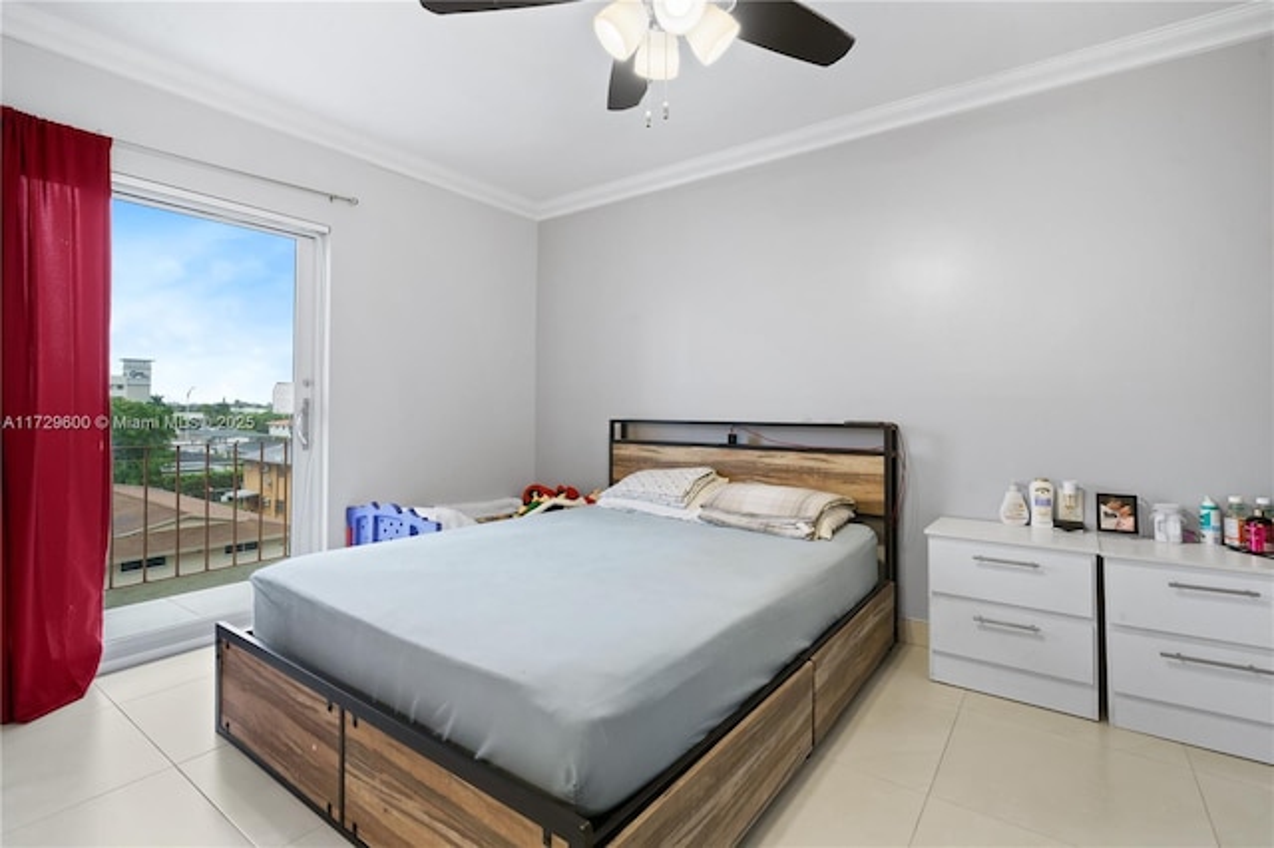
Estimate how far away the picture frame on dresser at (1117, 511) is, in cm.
244.7
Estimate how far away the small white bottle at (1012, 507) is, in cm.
263.3
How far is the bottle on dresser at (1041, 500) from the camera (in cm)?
254.7
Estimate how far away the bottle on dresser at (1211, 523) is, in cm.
224.4
